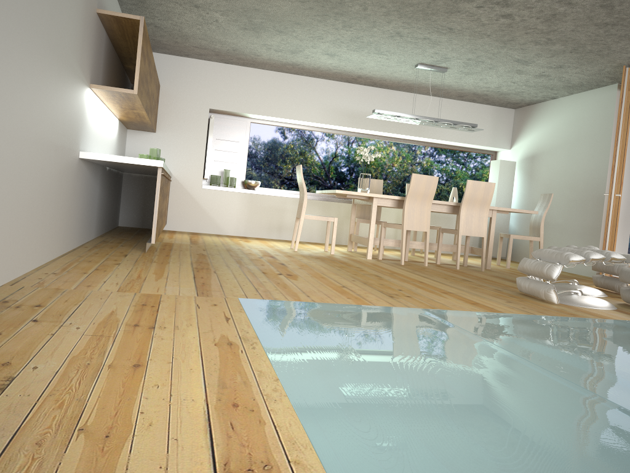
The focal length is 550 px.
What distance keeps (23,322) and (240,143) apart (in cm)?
639

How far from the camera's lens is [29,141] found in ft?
9.80

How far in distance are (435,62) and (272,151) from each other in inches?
115

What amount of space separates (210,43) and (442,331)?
536cm

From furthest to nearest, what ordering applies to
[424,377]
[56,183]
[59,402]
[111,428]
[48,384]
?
[56,183]
[424,377]
[48,384]
[59,402]
[111,428]

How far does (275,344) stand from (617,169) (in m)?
5.35

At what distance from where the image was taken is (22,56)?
8.94 ft

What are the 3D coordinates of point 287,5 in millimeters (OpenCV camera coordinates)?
(-265, -2070, 5274)

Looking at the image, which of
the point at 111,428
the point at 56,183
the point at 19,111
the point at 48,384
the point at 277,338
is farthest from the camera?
the point at 56,183

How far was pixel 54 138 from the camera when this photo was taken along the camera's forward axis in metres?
3.53

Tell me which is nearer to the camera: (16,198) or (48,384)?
(48,384)

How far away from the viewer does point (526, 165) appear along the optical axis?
8.49 m

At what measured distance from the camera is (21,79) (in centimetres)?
274

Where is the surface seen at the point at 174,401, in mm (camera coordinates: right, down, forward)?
(-375, 482, 1453)

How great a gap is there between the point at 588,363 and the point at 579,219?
547cm

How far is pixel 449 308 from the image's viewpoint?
11.2ft

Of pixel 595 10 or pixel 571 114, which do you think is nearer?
pixel 595 10

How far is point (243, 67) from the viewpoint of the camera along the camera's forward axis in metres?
7.88

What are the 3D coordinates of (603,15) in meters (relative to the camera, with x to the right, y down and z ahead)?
(2.51, -1.78, 4.73)

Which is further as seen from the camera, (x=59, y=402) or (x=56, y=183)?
(x=56, y=183)

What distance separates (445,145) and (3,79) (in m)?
7.56

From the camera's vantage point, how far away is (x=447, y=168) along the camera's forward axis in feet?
30.1

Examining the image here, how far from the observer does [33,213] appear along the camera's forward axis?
320 centimetres
